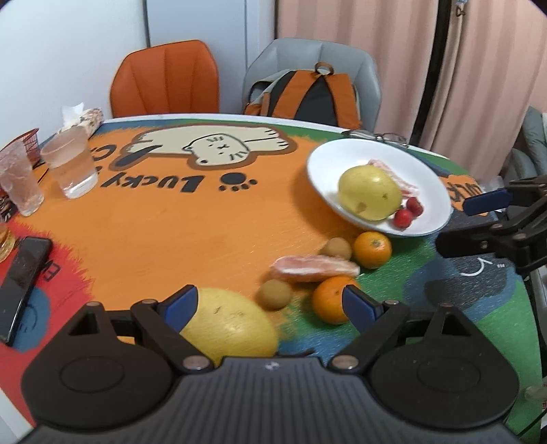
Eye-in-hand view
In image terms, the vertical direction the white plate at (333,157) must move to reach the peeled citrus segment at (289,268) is down.
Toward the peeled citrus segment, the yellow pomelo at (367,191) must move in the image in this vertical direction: down.
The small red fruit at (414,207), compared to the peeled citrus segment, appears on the right side in the image.
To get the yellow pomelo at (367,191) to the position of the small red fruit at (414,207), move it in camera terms 8.1 cm to the right, 1.3 cm down and 3.0 cm forward.
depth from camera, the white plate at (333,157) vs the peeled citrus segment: farther
